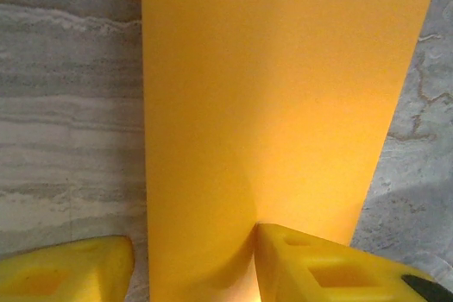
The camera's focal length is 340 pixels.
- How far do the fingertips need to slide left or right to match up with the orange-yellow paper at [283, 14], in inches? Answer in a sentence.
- Relative to the jaws, the side-to-side position of the orange-yellow paper at [283, 14] is 0.9 in to the right.
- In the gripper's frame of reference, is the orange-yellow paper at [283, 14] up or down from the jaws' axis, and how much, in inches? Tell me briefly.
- Move 2.3 in up.
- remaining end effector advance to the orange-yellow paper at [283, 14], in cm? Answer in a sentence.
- Along the tool axis, the orange-yellow paper at [283, 14] sits beyond the tool tip by 1.2 cm.
